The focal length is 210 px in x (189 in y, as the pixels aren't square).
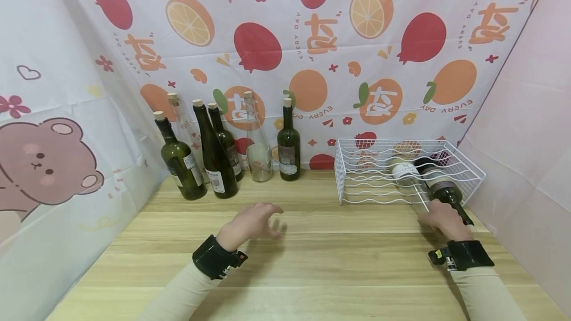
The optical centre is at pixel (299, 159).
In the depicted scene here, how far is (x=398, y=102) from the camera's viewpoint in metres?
0.639

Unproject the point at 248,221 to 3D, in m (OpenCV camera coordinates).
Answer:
(-0.099, 0.133, 0.409)

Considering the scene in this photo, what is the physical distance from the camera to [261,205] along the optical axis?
0.467 meters

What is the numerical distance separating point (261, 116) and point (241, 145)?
0.154 meters

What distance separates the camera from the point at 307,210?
0.637 meters

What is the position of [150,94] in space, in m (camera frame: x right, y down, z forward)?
(-0.410, -0.201, 0.580)

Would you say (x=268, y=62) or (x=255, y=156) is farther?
(x=255, y=156)

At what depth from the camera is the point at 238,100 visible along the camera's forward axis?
23.85 inches

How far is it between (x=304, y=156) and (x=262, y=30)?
440 millimetres

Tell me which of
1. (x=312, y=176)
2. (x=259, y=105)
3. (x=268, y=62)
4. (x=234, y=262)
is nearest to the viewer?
(x=234, y=262)

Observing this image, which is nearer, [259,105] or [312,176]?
[259,105]

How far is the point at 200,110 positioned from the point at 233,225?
314 mm

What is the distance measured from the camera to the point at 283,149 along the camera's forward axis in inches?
26.18

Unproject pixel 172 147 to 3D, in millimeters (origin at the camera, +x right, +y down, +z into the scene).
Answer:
(-334, -35, 557)

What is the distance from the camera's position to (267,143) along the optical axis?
27.59 inches

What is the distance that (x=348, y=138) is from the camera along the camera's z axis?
2.354 feet

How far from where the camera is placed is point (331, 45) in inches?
20.18

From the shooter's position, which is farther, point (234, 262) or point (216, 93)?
point (216, 93)

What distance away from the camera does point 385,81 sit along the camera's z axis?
0.594 meters

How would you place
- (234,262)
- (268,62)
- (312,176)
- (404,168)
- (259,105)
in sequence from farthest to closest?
(312,176)
(404,168)
(259,105)
(268,62)
(234,262)

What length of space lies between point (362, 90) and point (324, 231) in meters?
0.453

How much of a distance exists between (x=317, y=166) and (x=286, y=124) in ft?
0.809

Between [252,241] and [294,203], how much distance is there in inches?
7.05
